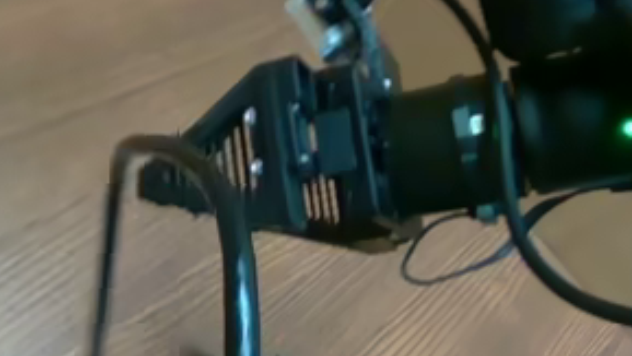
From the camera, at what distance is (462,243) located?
908 mm

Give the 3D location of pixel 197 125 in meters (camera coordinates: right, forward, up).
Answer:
(-0.051, 0.300, 0.022)

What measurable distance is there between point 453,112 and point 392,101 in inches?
1.12

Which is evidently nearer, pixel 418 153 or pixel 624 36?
pixel 624 36

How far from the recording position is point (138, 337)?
0.622 metres

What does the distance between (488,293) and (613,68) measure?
630 millimetres

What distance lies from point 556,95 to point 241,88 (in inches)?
4.90

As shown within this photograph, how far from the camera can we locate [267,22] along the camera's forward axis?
3.131 ft

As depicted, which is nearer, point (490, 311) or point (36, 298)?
point (36, 298)

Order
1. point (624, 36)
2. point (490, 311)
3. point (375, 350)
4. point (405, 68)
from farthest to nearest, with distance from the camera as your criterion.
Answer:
point (405, 68), point (490, 311), point (375, 350), point (624, 36)

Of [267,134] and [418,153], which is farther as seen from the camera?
[418,153]

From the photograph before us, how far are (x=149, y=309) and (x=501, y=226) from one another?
0.513 meters

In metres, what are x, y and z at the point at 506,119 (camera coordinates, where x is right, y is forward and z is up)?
(0.074, 0.288, 0.024)

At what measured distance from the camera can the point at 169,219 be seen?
704 millimetres

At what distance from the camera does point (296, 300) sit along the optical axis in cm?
73.1

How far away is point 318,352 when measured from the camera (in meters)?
0.711

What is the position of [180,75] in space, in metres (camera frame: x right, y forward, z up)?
(-0.160, 0.818, 0.120)

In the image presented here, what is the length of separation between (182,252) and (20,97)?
0.745 ft

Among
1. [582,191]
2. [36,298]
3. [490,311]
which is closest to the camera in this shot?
[582,191]

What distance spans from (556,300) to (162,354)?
0.540 m

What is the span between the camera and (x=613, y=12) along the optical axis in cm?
27.1

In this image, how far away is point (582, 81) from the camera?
28.6cm

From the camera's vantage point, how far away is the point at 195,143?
0.296 meters
